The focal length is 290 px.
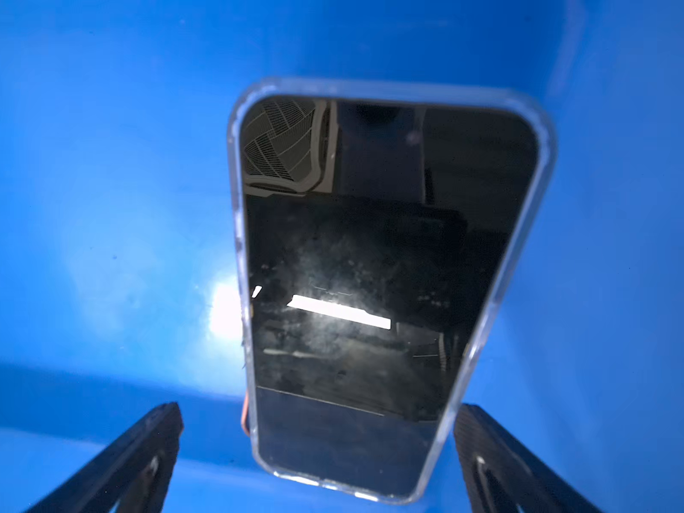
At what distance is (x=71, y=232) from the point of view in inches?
4.85

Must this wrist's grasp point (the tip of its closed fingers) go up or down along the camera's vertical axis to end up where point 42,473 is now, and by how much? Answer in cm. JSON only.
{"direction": "down", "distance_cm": 8.2}

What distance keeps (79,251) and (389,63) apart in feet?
0.506

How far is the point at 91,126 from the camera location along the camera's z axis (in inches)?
4.18

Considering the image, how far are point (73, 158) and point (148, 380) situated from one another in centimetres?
11.3

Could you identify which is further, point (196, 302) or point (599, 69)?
point (196, 302)

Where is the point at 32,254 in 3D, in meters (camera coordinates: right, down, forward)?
(-0.152, -0.001, 0.128)

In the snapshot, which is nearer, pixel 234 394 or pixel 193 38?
pixel 193 38

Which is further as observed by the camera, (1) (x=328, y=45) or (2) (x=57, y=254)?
(2) (x=57, y=254)

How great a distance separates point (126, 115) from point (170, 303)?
0.258 ft

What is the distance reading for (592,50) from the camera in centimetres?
9.4

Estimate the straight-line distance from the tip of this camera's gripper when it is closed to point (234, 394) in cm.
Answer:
8.2

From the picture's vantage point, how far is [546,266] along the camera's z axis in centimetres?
12.1

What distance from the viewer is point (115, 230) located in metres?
0.122

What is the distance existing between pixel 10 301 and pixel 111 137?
11.3 centimetres

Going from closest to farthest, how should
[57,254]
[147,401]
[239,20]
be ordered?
[239,20] < [57,254] < [147,401]

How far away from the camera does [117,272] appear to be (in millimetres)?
130

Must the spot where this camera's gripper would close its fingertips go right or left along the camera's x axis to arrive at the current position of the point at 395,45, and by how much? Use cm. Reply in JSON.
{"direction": "right", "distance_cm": 2.4}

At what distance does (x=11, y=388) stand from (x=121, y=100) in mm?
192

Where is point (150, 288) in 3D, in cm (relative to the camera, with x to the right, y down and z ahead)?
(-9.3, 1.5, 13.2)

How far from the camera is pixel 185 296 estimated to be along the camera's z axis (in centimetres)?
13.3

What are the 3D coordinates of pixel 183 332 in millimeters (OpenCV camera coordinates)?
(-81, 36, 141)

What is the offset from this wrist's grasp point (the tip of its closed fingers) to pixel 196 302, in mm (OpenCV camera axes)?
(-63, -30, 39)

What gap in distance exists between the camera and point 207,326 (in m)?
0.139

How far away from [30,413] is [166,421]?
18.5cm

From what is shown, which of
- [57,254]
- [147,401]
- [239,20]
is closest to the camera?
[239,20]

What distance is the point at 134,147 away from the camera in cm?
10.8
